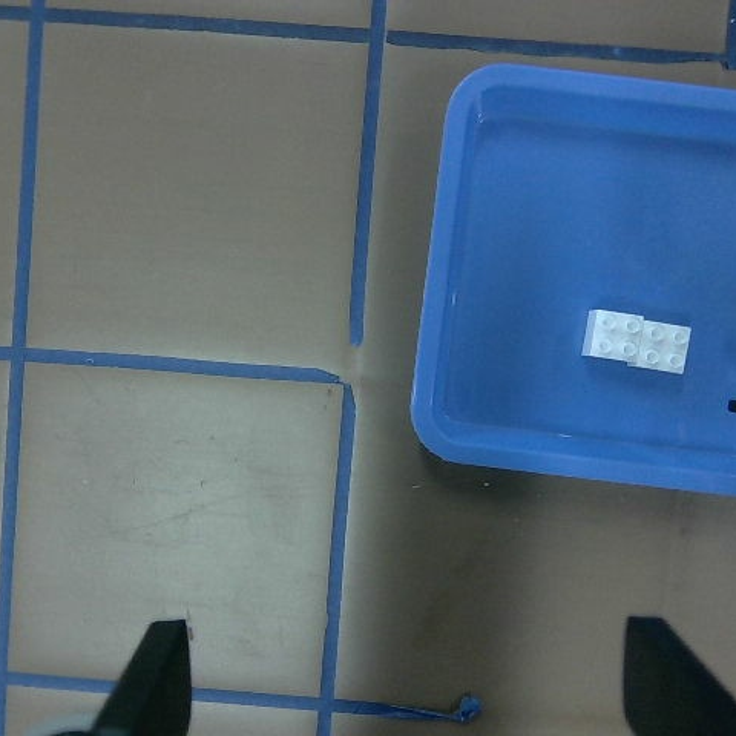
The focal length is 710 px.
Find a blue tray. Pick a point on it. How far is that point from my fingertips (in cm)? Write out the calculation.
Where the fingertips would meet: pixel (410, 625), depth: about 16.0 cm
Blue tray: pixel (646, 198), depth: about 49.8 cm
Forward = object depth - fingertip depth = 49.8 - 16.0 = 33.8 cm
Right of the fingertips: about 19.2 cm
Down from the fingertips: about -17.8 cm
Distance = sqrt(forward^2 + right^2 + down^2) = sqrt(33.8^2 + 19.2^2 + (-17.8)^2) = 42.8 cm
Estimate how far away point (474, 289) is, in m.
0.504
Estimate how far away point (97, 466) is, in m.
0.519
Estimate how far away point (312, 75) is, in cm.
50.2
